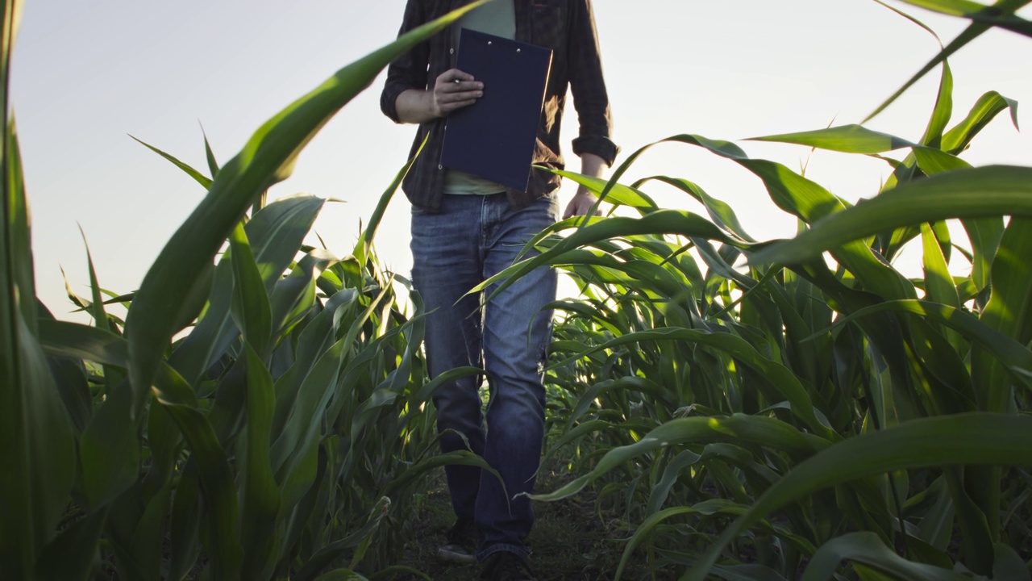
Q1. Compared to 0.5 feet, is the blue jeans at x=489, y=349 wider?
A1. yes

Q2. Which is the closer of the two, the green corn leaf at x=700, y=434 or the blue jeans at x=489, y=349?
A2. the green corn leaf

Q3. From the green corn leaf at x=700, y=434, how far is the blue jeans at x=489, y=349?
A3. approx. 4.4 feet

